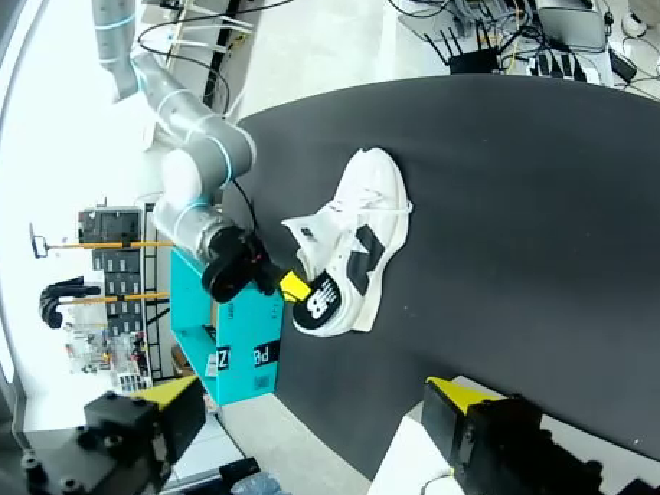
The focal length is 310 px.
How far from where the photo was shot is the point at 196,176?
478 mm

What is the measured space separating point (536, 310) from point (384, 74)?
1.47m

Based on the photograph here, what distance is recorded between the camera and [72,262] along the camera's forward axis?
220.5cm

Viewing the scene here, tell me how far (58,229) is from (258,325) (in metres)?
2.95

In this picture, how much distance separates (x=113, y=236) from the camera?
7.554ft

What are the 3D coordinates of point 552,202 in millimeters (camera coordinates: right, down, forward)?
(256, -58, 278)

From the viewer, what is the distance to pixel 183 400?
8.0 centimetres

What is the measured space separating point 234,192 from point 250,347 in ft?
1.48

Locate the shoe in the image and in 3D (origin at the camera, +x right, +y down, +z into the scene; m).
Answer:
(353, 233), at (0.032, -0.019, 0.412)

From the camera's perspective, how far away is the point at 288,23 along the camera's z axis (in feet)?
6.65

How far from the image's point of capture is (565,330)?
26.0cm

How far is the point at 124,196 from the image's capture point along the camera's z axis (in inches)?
101.49

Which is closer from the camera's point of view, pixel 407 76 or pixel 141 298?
pixel 407 76

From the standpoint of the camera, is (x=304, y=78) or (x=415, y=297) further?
(x=304, y=78)

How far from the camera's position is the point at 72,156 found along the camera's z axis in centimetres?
210.3

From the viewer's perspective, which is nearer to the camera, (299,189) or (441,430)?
(441,430)

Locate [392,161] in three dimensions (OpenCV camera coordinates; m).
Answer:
(0.089, -0.122, 0.414)

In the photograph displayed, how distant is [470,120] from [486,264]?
0.19m
